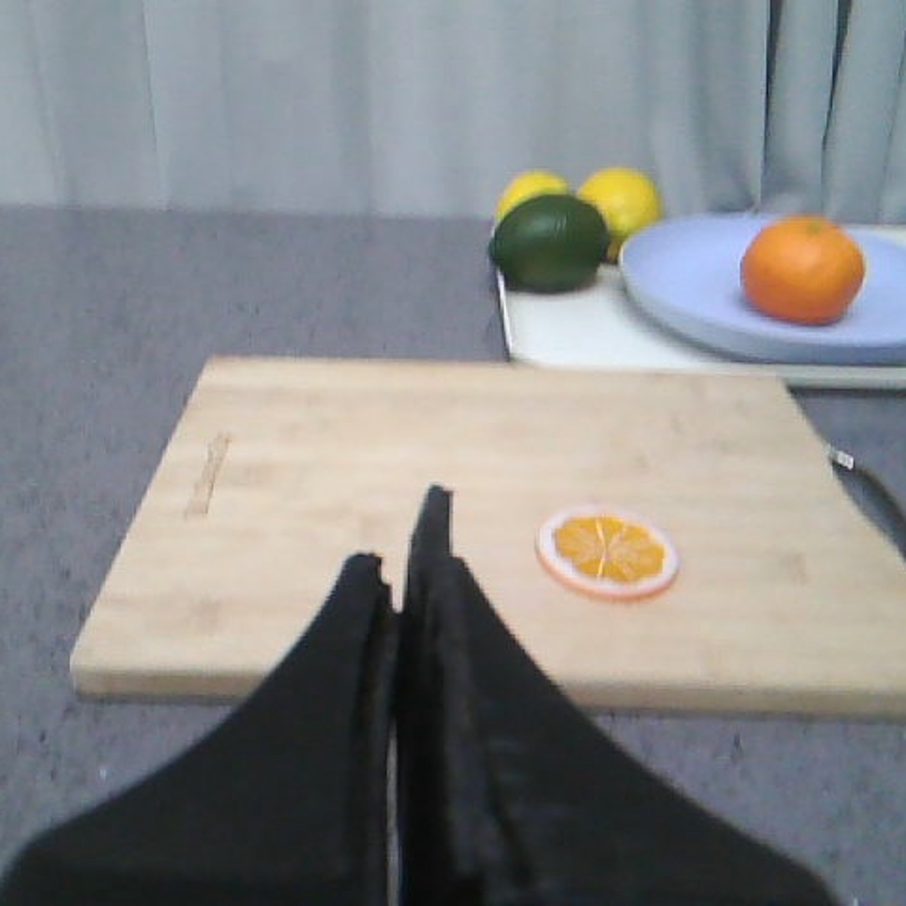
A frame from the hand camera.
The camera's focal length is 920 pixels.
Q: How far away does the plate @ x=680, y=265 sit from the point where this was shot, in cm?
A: 69.4 centimetres
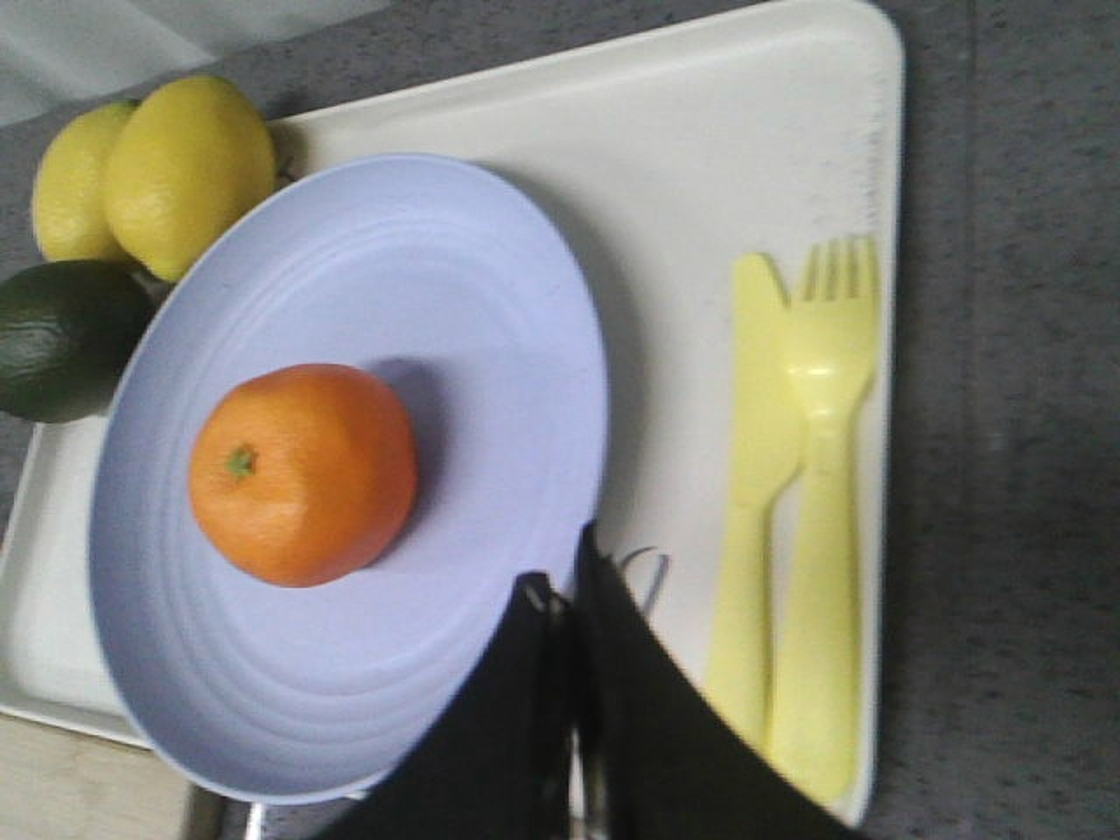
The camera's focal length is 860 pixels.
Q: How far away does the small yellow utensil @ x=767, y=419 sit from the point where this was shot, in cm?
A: 25.4 centimetres
